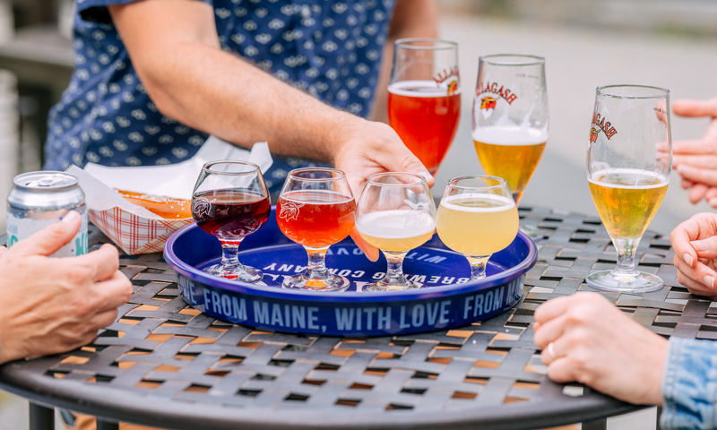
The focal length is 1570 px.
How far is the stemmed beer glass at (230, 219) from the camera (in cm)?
143.2
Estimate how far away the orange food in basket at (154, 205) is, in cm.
154.6
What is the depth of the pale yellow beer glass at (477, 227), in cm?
138.3
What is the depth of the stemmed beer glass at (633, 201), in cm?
141.2
